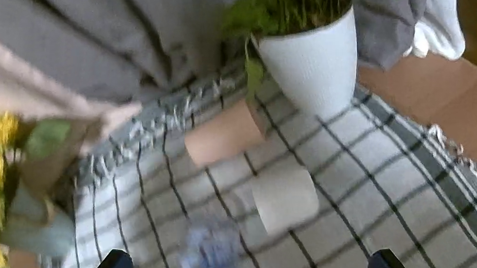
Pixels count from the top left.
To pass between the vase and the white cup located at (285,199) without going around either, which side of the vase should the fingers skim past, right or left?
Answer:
right
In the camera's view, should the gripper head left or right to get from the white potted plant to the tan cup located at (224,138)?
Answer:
left
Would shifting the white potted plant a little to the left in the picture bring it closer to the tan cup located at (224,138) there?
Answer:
yes
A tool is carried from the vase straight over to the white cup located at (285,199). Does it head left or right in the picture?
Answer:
right
